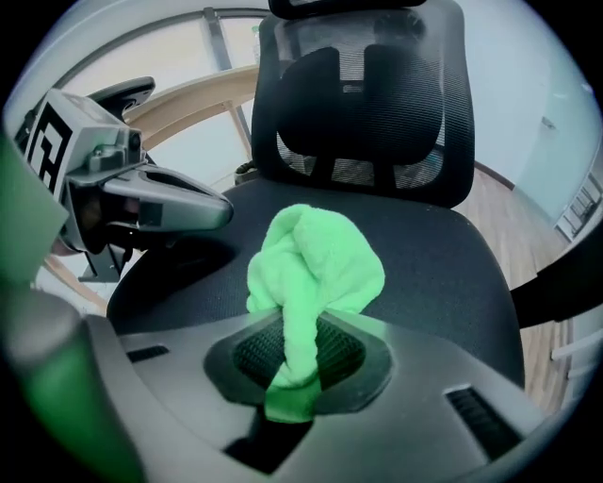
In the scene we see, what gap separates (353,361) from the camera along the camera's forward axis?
60mm

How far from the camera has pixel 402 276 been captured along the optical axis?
0.117 m

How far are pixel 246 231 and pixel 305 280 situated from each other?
13.4cm

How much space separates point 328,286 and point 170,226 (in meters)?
0.127

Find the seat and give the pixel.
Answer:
(443, 274)

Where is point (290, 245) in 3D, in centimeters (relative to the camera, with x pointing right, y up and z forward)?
(-0.8, -0.6, 10.9)

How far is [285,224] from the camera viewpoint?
11.4cm

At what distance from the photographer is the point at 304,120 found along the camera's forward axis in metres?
0.246

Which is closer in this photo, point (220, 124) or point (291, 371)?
point (291, 371)

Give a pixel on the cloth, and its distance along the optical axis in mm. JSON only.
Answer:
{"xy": [316, 274], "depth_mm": 98}

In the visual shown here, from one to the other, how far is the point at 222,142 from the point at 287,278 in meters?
1.425

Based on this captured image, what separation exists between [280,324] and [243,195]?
0.269 metres

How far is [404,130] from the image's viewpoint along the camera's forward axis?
0.584 ft

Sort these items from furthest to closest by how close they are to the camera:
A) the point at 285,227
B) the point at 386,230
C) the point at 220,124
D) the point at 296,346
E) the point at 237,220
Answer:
the point at 220,124
the point at 237,220
the point at 386,230
the point at 285,227
the point at 296,346

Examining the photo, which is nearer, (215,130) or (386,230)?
(386,230)

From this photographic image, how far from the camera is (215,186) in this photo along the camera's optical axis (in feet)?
4.002

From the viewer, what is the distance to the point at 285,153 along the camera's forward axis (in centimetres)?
34.8

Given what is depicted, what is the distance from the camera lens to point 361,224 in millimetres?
181

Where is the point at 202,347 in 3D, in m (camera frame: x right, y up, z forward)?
(-0.042, -0.046, 0.044)
